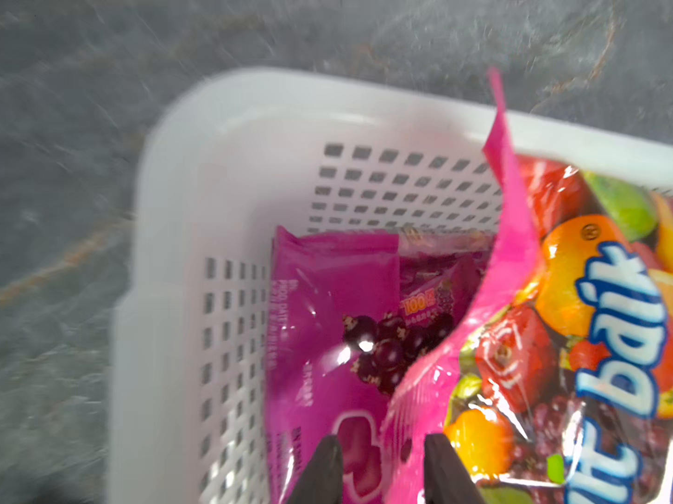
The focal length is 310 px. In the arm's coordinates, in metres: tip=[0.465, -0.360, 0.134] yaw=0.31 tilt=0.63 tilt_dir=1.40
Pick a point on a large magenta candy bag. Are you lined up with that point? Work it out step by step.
Large magenta candy bag: at (605, 336)
Going straight down, the gripper lands at: (349, 408)
Error right in the image ≈ 0.096 m
Error up in the image ≈ 0.029 m
Image right, in the arm's axes = (cos(yaw), sin(yaw)) = (cos(0.31), sin(0.31)) = (0.952, 0.305)
Image up, in the arm's axes = (-sin(yaw), cos(yaw)) = (-0.305, 0.952)
Move = error right · image right + error up · image up = 0.096 · (0.952, 0.305) + 0.029 · (-0.305, 0.952) = (0.083, 0.057) m
New position = tip + move = (0.465, -0.360) + (0.083, 0.057) = (0.548, -0.303) m
Distance to move = √(0.083² + 0.057²) = 0.101 m
Lined up (within 0.02 m)? 0.101 ≥ 0.02, so no
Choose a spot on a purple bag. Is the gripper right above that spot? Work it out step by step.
Purple bag: at (325, 307)
Going straight down, the gripper lands at: (349, 408)
Error right in the image ≈ -0.012 m
Error up in the image ≈ 0.041 m
Image right, in the arm's axes = (cos(yaw), sin(yaw)) = (cos(0.31), sin(0.31)) = (0.952, 0.305)
Image up, in the arm's axes = (-sin(yaw), cos(yaw)) = (-0.305, 0.952)
Move = error right · image right + error up · image up = -0.012 · (0.952, 0.305) + 0.041 · (-0.305, 0.952) = (-0.024, 0.035) m
New position = tip + move = (0.465, -0.360) + (-0.024, 0.035) = (0.441, -0.325) m
Distance to move = √((-0.024)² + 0.035²) = 0.042 m
Lined up (within 0.02 m)? 0.042 ≥ 0.02, so no
